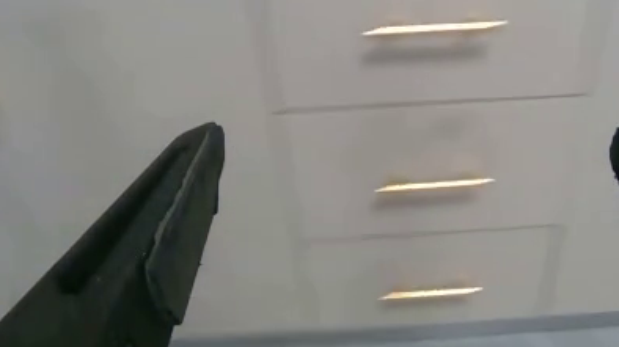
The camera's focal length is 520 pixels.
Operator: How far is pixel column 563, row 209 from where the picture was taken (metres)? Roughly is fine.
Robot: The camera is 0.79 metres from pixel column 563, row 209.
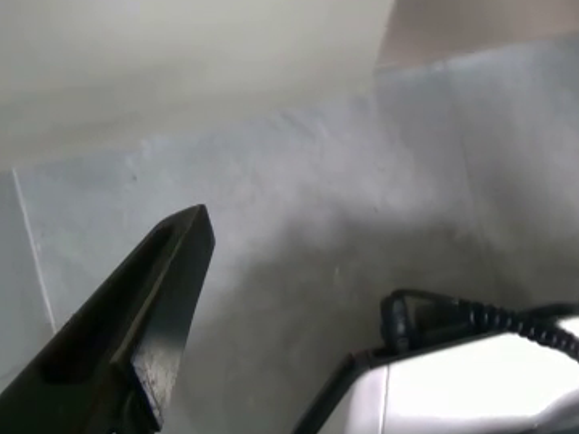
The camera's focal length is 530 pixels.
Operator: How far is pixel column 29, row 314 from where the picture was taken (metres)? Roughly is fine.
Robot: The camera is 0.64 metres from pixel column 29, row 314.
